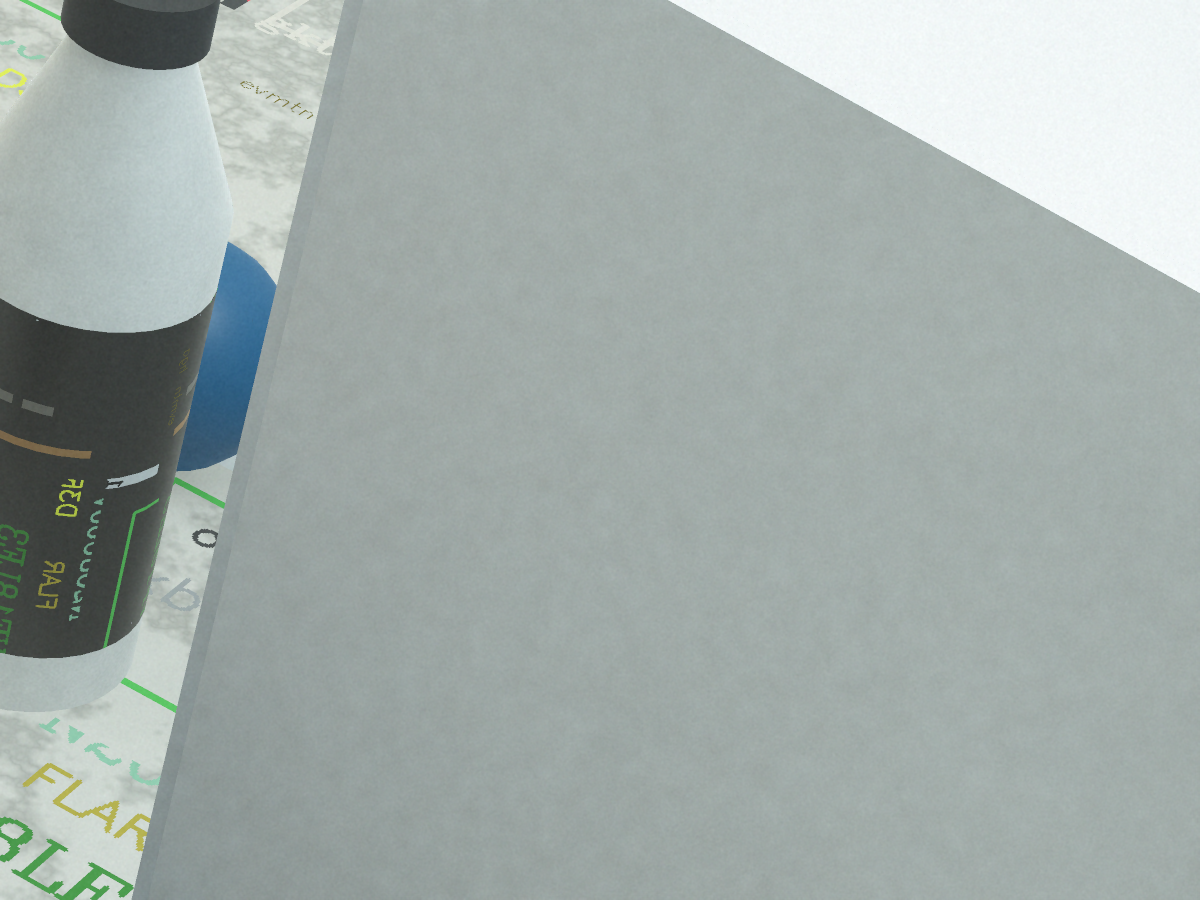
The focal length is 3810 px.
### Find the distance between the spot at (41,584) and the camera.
about 79.6 cm

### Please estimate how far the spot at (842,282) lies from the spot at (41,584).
about 36.2 cm

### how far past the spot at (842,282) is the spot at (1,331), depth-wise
about 29.7 cm

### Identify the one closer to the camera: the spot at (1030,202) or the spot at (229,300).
the spot at (1030,202)

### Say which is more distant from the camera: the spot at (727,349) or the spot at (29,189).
the spot at (29,189)

